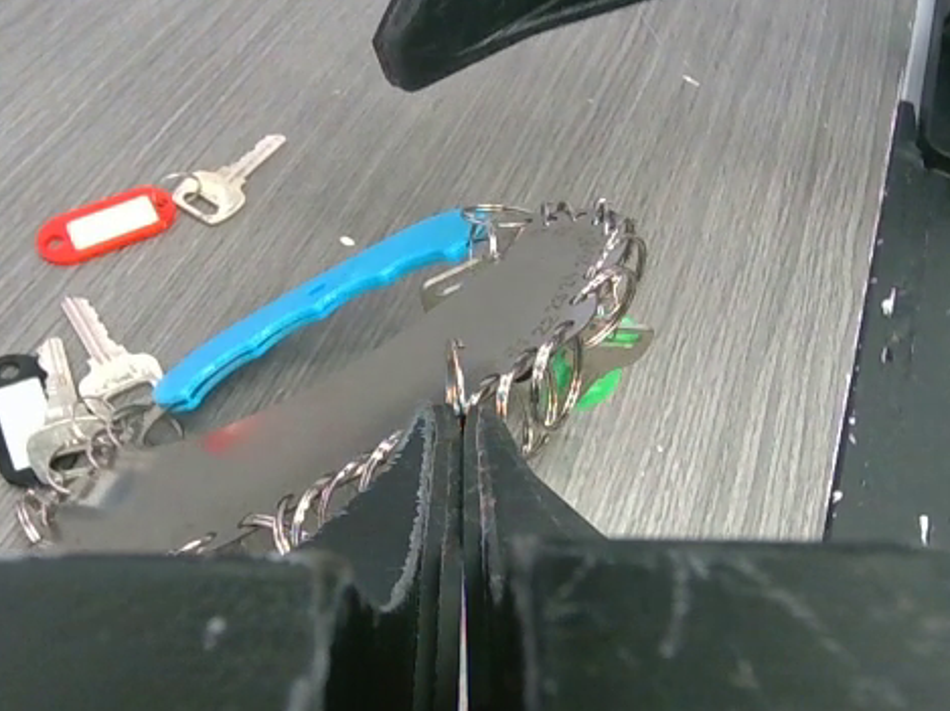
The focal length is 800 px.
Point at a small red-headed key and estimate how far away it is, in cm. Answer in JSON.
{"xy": [86, 231], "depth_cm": 28.2}
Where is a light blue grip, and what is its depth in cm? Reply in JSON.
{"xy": [185, 377], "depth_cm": 24.8}
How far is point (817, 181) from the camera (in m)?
0.345
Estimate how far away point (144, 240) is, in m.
0.286
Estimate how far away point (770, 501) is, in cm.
25.8
